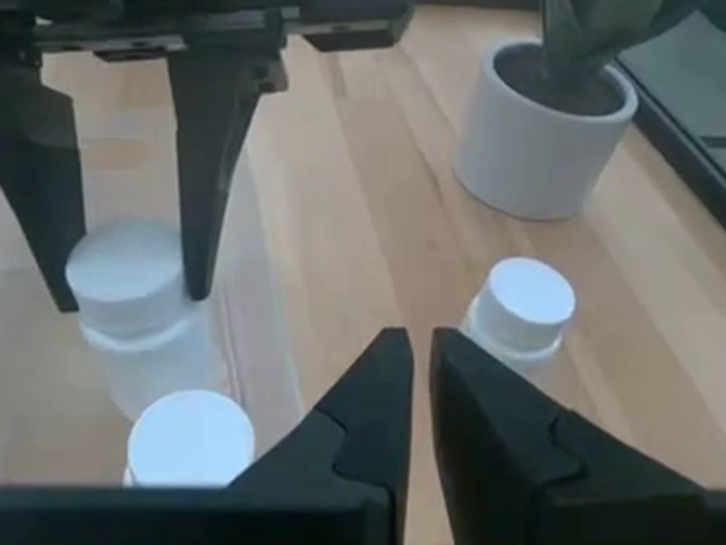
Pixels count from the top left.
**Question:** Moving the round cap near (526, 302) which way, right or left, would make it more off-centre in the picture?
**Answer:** right

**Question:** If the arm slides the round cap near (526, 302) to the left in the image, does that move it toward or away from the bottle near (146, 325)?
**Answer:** toward

